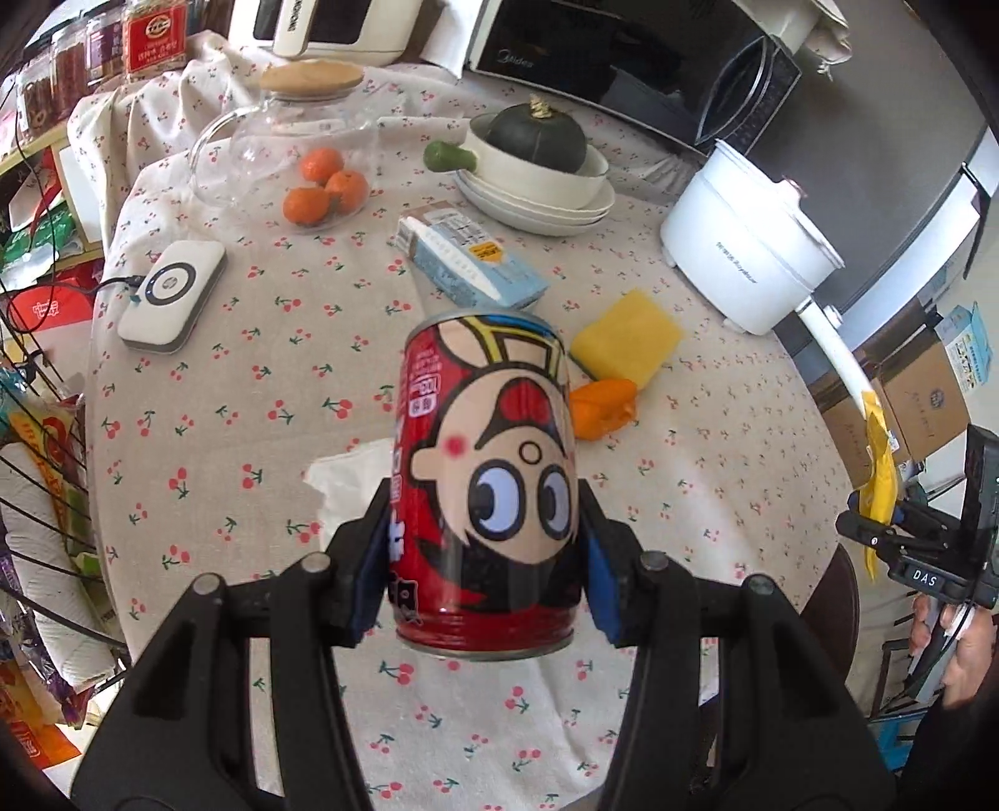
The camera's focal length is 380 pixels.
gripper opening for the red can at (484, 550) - 0.046 meters
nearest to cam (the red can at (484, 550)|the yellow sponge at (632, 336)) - the red can
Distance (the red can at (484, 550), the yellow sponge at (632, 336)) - 0.241 meters
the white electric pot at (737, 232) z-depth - 0.333 meters
